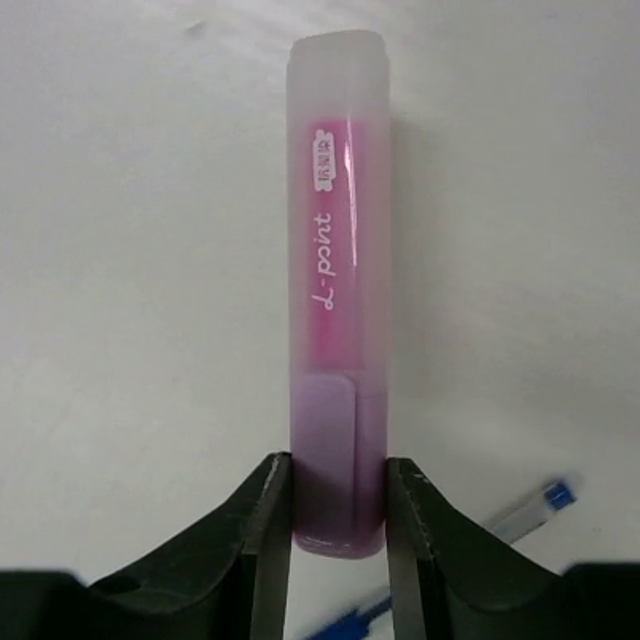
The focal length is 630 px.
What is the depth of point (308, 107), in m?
0.133
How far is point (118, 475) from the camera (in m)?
0.210
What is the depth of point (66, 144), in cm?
18.0
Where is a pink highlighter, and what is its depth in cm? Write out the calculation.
Position in the image: (338, 72)
Edges: (337, 32), (344, 556)
Apparent size = √((344 − 337)² + (556 − 32)²) = 524 px
True size ≈ 11.4 cm
Distance = focal length × true size ÷ apparent size = 630 × 11.4 ÷ 524 = 13.7 cm
